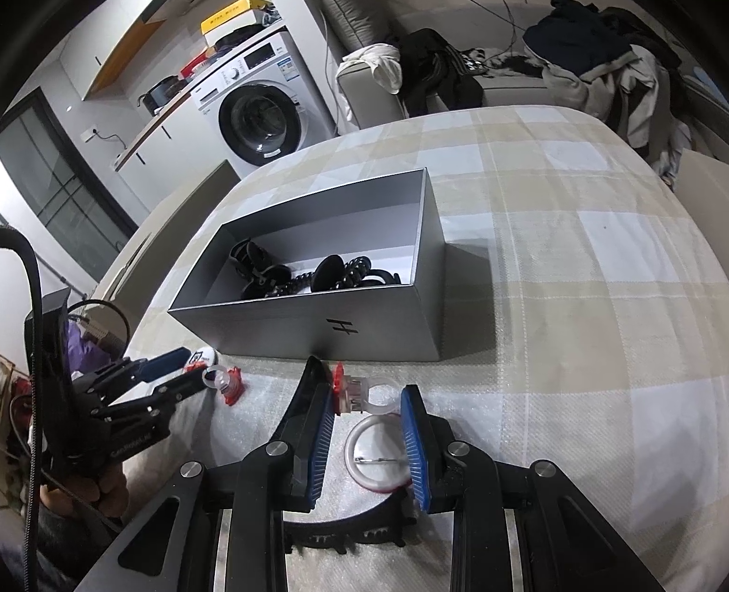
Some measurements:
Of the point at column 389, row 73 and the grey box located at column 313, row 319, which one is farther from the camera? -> the point at column 389, row 73
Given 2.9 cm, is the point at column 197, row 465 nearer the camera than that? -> no
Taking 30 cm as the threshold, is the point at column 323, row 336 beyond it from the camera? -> no
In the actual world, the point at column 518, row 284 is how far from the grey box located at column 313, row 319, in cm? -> ~12.5 cm
